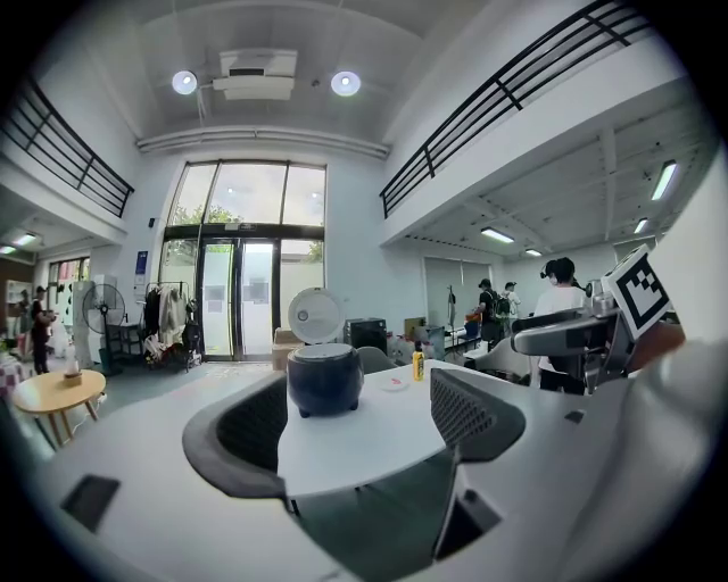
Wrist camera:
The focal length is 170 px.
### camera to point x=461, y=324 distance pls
5.601 m, roughly.

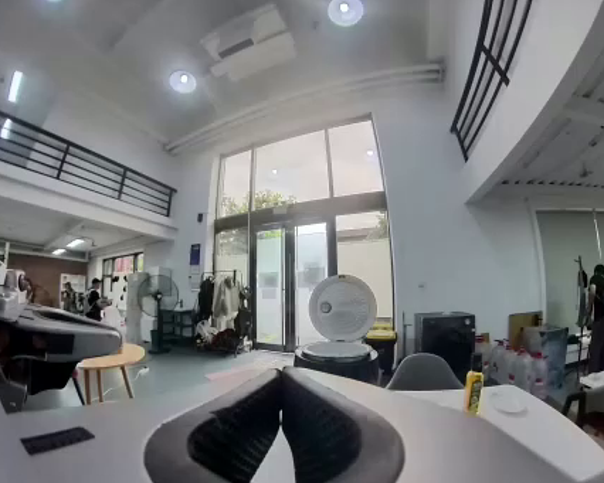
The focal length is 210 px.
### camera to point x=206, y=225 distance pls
5.289 m, roughly.

